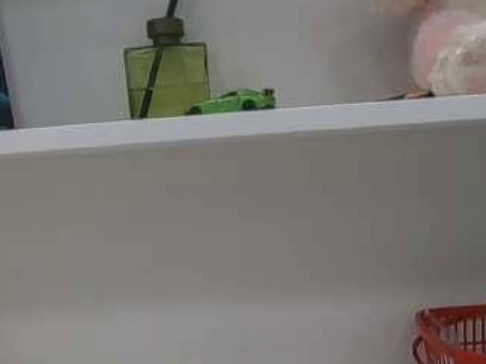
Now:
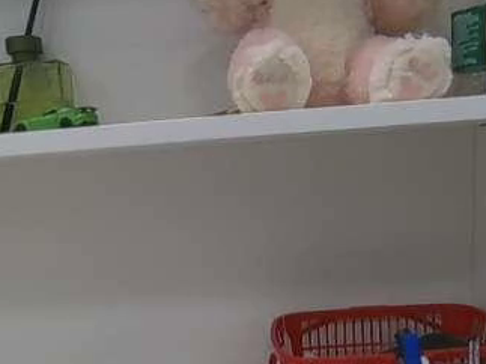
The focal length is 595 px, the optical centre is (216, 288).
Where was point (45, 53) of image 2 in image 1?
[187, 36]
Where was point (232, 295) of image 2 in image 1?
[366, 290]
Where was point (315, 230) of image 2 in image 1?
[455, 223]
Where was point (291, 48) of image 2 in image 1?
out of view
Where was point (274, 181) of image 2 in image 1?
[416, 172]
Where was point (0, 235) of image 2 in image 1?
[126, 227]
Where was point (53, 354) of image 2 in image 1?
[176, 351]
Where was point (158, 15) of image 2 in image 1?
out of view
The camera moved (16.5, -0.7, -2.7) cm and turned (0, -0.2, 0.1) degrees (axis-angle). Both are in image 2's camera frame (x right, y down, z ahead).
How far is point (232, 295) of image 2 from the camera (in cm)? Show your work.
In image 1: (366, 290)
Lens distortion: small
With the camera's turn undone = (366, 290) rotated by (0, 0.2, -0.1) degrees = (368, 290)
Shift in x = 368 − 232 = 136 px
Pixels from centre = 368 − 216 = 152 px
Depth = (focal length × move right − pixels from centre × move ahead) ÷ shift = (595 × 16.5 − 152 × (-2.7)) ÷ 136 = (9817.5 − (-410.4)) ÷ 136 = 10227.9 ÷ 136 = 75.2 cm
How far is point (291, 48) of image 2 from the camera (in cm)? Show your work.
In image 1: out of view, so can't triangulate
Estimated depth ≈ 48.0 cm
